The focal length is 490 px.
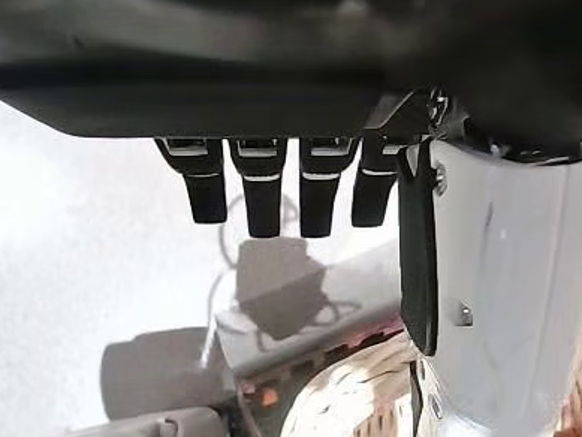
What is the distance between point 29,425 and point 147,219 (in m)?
0.242

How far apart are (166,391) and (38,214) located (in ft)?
0.757

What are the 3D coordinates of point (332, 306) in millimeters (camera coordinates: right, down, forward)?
(47, 99, 536)

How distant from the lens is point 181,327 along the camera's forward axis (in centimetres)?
51.6

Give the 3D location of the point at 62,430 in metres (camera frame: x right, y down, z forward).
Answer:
(-0.235, 0.217, 0.481)

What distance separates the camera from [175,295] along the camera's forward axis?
20.53 inches

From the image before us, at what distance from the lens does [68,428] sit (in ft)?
1.580

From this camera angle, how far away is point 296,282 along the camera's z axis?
1.764 ft

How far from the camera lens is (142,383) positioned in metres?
0.500

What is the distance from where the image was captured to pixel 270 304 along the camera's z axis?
530 mm

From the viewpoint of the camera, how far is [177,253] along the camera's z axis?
20.84 inches

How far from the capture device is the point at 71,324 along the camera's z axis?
1.648ft

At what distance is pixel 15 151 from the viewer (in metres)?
0.526

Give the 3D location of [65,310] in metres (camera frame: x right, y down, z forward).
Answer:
(-0.237, 0.097, 0.504)

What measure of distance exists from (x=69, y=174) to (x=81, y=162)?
0.059 ft

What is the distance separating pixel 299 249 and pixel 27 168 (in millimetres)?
302

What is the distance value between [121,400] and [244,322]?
0.493 feet
